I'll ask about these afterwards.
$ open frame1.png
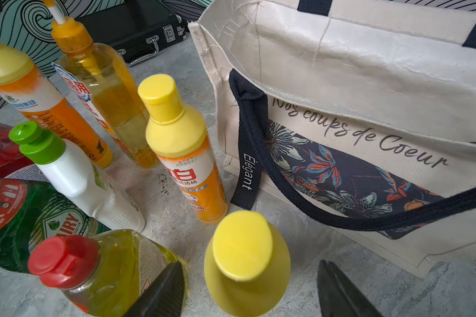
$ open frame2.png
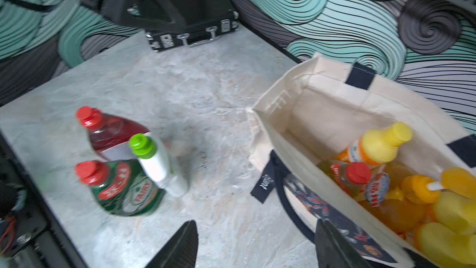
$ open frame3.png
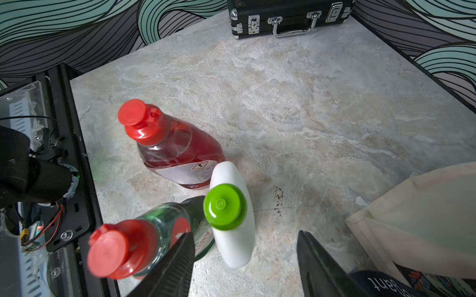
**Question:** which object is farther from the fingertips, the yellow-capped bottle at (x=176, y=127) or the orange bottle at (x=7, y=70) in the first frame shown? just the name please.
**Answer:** The orange bottle

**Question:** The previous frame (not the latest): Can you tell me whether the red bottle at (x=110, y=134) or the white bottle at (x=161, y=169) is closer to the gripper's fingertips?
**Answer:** The white bottle

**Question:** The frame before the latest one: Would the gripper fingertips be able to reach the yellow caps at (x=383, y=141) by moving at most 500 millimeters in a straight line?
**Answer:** Yes

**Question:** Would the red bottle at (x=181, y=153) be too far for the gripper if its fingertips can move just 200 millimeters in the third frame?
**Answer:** No

